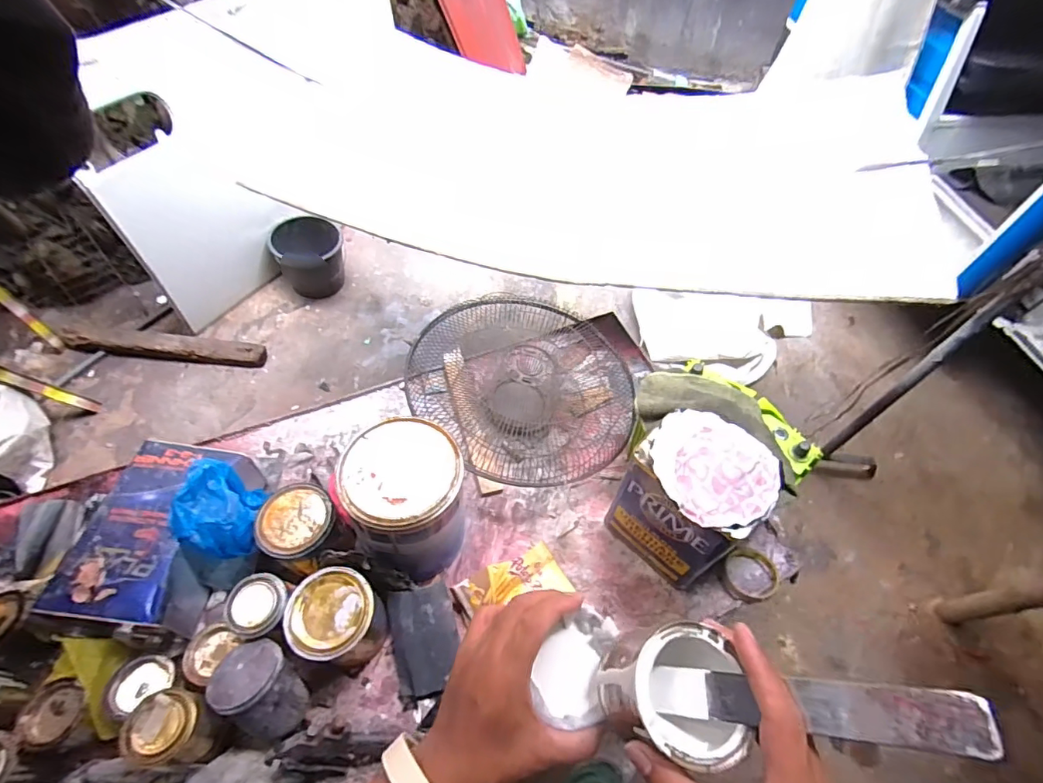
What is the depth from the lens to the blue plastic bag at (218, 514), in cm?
67.0
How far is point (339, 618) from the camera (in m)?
0.606
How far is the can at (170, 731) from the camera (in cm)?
55.7
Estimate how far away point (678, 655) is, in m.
0.270
